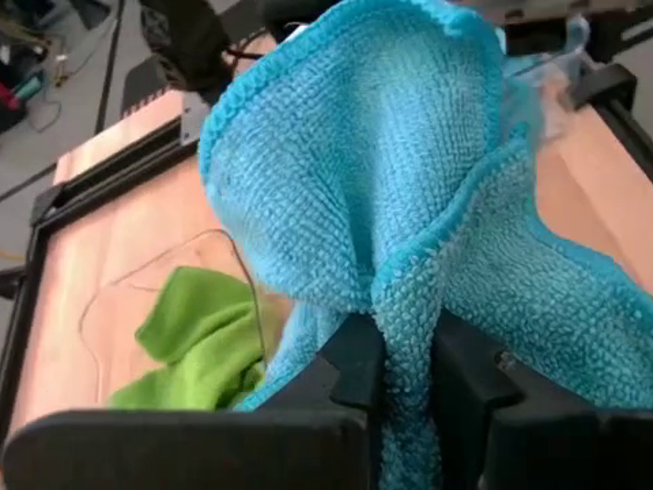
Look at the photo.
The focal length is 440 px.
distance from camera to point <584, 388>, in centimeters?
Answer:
about 9.2cm
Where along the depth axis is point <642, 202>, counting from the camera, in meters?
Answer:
about 0.324m
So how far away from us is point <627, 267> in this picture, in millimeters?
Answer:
about 308mm
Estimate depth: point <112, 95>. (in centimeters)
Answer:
about 302.0cm
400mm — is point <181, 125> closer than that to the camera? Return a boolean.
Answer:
false
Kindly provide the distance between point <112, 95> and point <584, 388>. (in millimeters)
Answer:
about 3432mm
